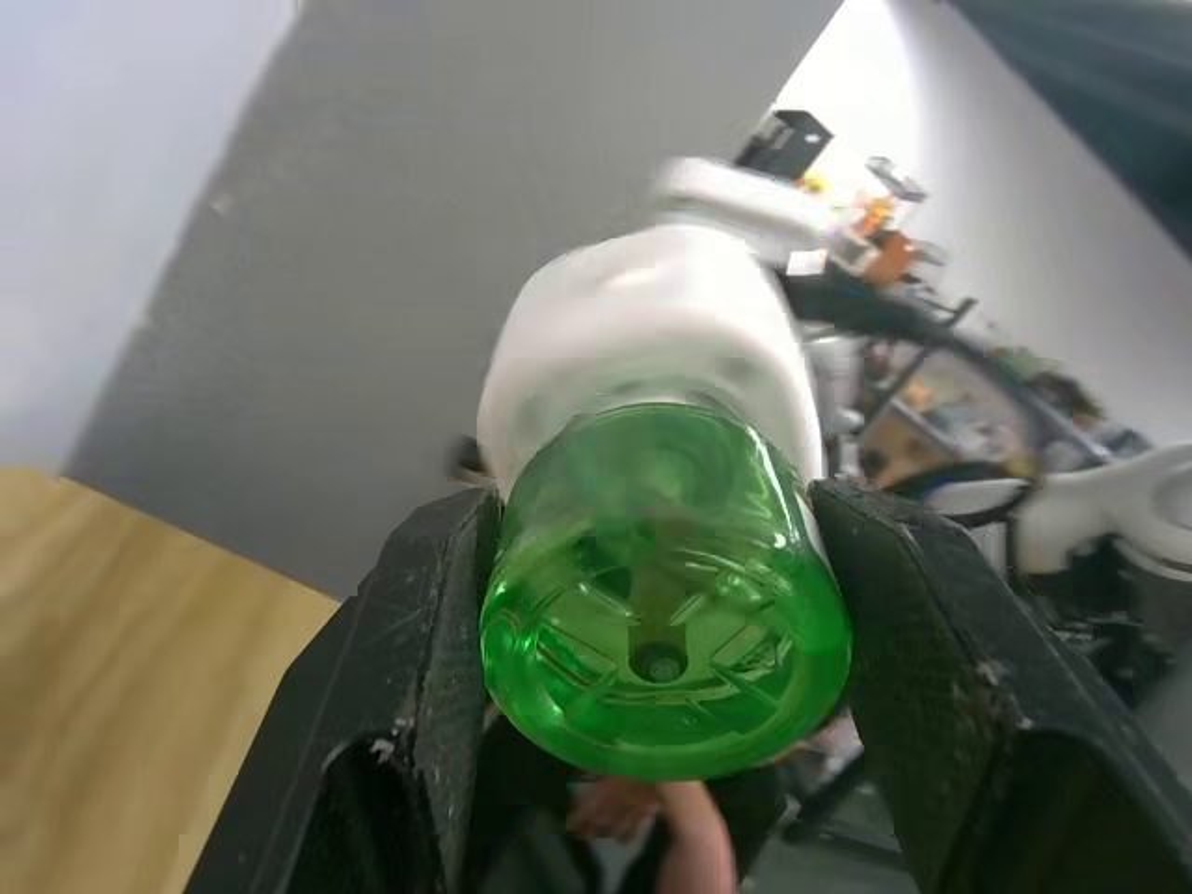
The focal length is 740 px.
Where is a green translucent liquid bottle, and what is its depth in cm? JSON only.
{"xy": [663, 623], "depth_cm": 8.2}
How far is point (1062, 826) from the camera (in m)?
0.058
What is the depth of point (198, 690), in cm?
42.2
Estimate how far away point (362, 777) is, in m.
0.058
